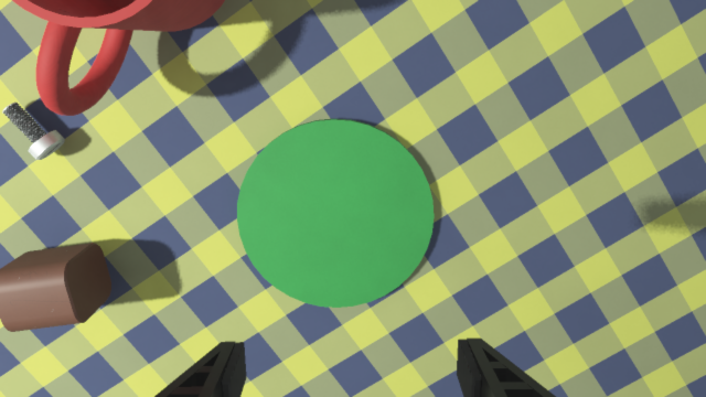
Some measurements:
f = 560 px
depth at the spot at (351, 39) (cm) = 25.2
the plug at (53, 287) depth value (cm) = 24.4
3D distance between the plug at (53, 287) and the coaster at (335, 213) (cm) = 12.9
straight-line distance the spot at (247, 149) to the bolt at (33, 132) (cm) = 9.5
depth to the bolt at (33, 132) (cm) = 25.3
distance camera to the coaster at (335, 213) (cm) = 27.0
